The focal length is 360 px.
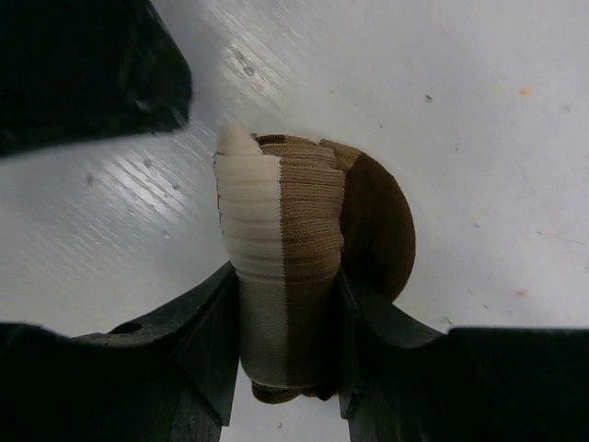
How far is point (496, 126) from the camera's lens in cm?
15.5

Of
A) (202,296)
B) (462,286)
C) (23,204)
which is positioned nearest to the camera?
(202,296)

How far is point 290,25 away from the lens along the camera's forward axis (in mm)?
139

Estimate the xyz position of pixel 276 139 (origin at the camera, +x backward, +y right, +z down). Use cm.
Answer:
(-11.7, -0.8, -2.6)

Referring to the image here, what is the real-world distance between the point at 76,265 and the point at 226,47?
0.355ft

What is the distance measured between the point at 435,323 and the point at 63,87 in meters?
0.170

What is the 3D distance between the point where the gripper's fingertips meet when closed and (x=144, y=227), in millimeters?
62

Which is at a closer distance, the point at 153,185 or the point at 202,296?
the point at 202,296

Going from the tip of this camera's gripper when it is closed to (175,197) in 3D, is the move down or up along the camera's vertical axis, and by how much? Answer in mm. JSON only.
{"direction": "up", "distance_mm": 27}

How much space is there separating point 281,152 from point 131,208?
0.076 m

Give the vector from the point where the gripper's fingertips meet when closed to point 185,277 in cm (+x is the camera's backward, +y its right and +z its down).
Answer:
(-0.6, -4.5, 0.7)

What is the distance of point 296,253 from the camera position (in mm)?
108

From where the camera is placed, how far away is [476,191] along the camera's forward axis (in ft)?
0.526

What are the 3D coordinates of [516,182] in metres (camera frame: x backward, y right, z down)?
(-0.161, 0.097, -0.016)

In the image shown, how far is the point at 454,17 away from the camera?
5.69 inches

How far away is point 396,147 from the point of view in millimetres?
153

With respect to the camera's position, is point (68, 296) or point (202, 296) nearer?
point (202, 296)

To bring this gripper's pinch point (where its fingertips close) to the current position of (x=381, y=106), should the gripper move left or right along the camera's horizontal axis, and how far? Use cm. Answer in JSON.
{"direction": "right", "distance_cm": 3.8}

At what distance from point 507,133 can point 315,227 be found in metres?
0.105

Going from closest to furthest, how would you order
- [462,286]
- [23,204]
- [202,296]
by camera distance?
1. [202,296]
2. [23,204]
3. [462,286]

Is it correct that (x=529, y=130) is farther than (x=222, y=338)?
Yes

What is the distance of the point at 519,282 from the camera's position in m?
0.172

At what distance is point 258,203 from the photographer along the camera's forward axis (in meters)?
0.107

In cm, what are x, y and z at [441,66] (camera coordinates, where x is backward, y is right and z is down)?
(-14.8, 5.7, -6.3)

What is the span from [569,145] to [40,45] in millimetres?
191

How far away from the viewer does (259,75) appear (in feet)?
0.465

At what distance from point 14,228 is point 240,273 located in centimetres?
10.1
